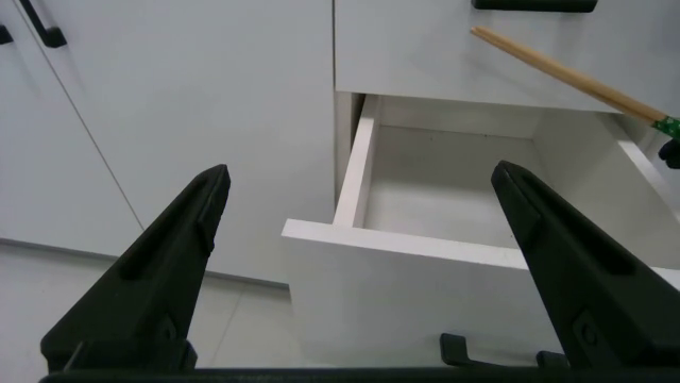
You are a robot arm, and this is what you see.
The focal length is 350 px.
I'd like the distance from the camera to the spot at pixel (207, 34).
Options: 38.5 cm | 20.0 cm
38.5 cm
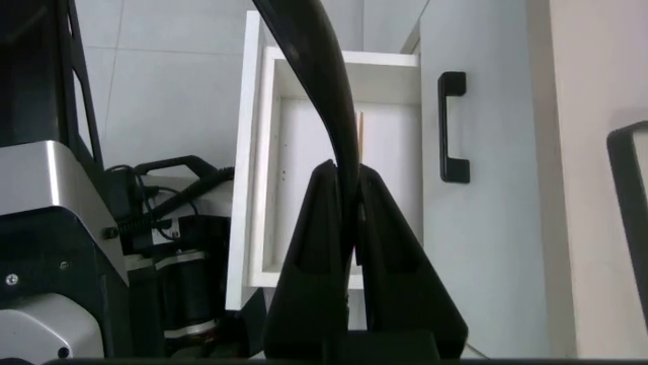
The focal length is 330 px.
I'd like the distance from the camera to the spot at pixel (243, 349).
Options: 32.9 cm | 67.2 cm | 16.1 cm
67.2 cm
